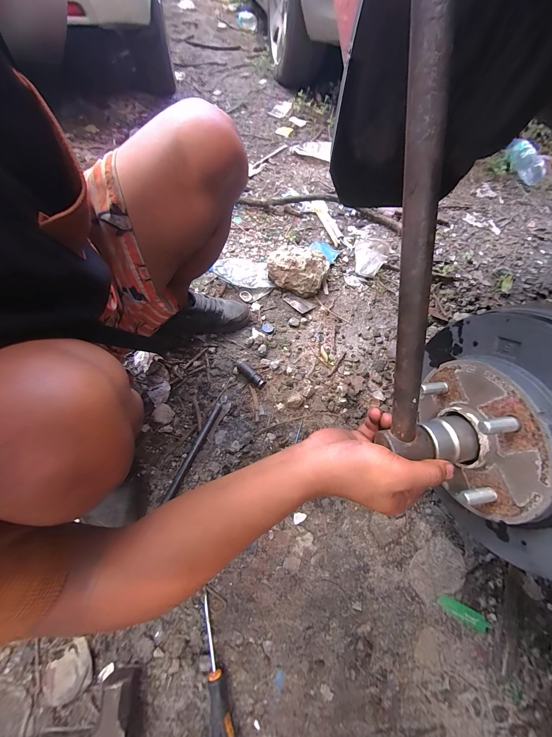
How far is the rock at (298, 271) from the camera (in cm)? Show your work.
Endpoints: (266, 267), (329, 267)
Actual size ≈ 18.7 cm
Size in pixels = 329 − 266 = 63 px
Focal length ≈ 260 px
Depth = focal length × actual size ÷ size in pixels = 260 × 18.7 ÷ 63 = 77.2 cm
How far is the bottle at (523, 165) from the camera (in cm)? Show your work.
Endpoints: (509, 144), (542, 180)
Actual size ≈ 20.2 cm
Size in pixels = √((542 − 509)² + (180 − 144)²) = 49 px
Depth = focal length × actual size ÷ size in pixels = 260 × 20.2 ÷ 49 = 107.2 cm
